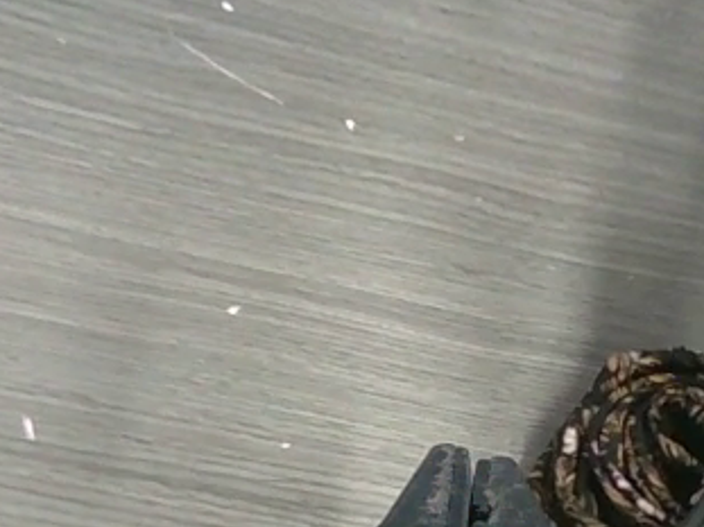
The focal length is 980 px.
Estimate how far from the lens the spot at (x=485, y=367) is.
The z-distance from the camera to the spot at (x=485, y=367) is 0.31m.

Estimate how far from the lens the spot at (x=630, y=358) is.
The z-distance from the camera to the spot at (x=630, y=358) is 0.30m.

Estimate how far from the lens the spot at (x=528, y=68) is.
The z-distance from the camera to the spot at (x=528, y=68) is 0.34m.

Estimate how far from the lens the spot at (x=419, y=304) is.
The z-distance from the camera to the spot at (x=419, y=304) is 0.32m.

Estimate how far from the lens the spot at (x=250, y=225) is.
The z-distance from the camera to the spot at (x=250, y=225) is 0.32m.

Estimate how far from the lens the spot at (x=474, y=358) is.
The z-distance from the camera to the spot at (x=474, y=358) is 0.32m.

